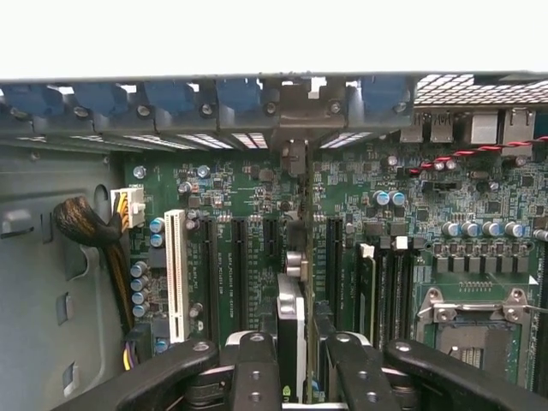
Q1. From where this photo was taken, how far away is point (330, 84)?
A1. about 0.105 metres

Q2. Guess how far point (336, 147) is from the lens.
A2. about 0.213 metres

Q3. When you look at this picture and think about how far things are from the camera, which would you say is nearer, point (239, 12) or point (320, 171)?
A3. point (239, 12)

